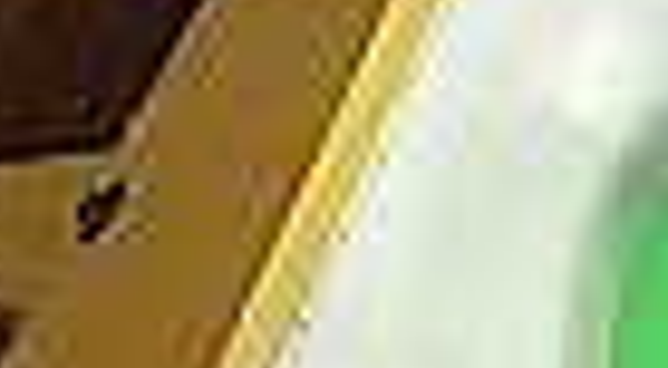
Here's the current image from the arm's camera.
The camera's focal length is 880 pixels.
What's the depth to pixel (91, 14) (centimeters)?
100 cm
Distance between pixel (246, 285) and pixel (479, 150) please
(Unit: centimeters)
9 cm
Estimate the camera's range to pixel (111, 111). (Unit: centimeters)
101 cm
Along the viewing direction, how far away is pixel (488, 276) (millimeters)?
261 mm
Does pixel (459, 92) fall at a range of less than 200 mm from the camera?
no
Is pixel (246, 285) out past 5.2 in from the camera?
yes
